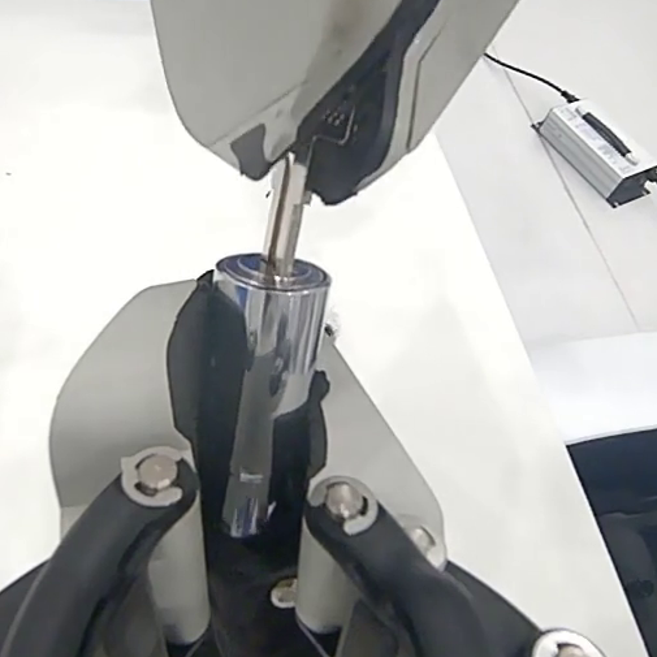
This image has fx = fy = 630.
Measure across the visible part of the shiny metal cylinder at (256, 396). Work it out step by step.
Real size ≈ 4.5 cm
Edges: (239, 537), (273, 271)
Size in the image = √((273 - 239)² + (537 - 271)²) = 268 px
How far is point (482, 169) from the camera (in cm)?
144.1
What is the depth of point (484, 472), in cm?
36.3
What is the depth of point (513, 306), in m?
1.240
